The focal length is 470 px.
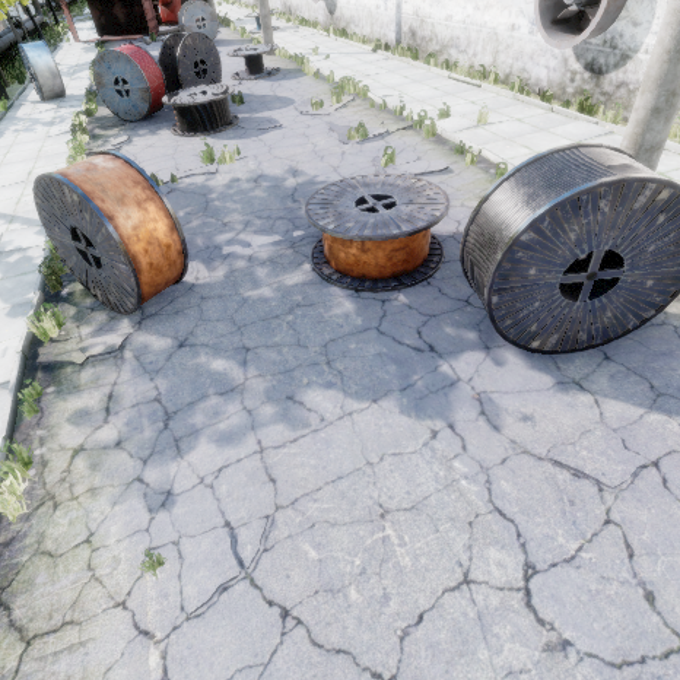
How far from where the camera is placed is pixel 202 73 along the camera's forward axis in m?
15.1

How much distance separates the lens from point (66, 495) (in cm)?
444

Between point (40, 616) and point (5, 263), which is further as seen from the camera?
point (5, 263)

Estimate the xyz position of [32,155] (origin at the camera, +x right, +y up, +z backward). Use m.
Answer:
(-8.94, 5.36, -12.62)

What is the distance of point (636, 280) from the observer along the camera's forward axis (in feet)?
16.5

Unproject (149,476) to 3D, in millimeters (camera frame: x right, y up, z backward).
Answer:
(-1919, -1359, -4573)

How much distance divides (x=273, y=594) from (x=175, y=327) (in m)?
3.82

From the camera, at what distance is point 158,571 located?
389cm

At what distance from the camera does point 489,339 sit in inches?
230

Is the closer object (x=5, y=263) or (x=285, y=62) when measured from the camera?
(x=5, y=263)

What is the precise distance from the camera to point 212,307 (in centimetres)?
664

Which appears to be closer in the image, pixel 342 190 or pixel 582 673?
pixel 582 673

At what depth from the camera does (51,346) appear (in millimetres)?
6106

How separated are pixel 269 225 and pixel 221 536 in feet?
19.0

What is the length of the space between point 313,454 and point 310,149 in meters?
8.81

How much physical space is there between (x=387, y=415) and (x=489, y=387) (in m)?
1.18

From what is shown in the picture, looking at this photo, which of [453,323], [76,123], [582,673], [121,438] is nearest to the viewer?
[582,673]

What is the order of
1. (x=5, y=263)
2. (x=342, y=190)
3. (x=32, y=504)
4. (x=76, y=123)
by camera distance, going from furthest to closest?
1. (x=76, y=123)
2. (x=5, y=263)
3. (x=342, y=190)
4. (x=32, y=504)

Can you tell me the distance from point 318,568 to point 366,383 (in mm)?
2098

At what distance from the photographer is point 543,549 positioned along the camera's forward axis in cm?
397

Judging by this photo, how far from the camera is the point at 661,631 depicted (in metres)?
3.54

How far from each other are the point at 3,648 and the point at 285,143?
11182 mm

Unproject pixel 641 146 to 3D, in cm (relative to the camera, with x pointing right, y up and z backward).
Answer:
(368, 240, -601)
